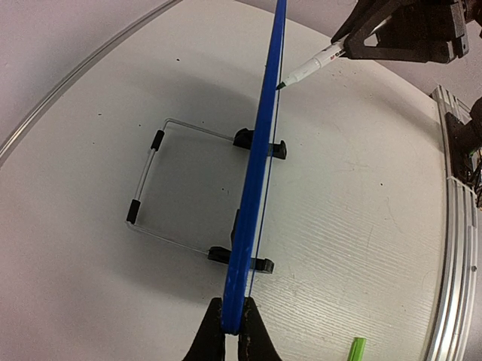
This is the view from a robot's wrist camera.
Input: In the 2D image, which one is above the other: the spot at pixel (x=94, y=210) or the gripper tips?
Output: the spot at pixel (x=94, y=210)
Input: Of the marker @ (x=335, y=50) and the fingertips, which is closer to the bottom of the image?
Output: the fingertips
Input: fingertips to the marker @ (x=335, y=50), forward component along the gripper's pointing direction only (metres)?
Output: ~0.115 metres
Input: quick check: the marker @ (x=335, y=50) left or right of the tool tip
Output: right
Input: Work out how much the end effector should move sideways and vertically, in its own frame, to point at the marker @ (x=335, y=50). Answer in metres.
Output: 0.070 metres right / 0.099 metres up
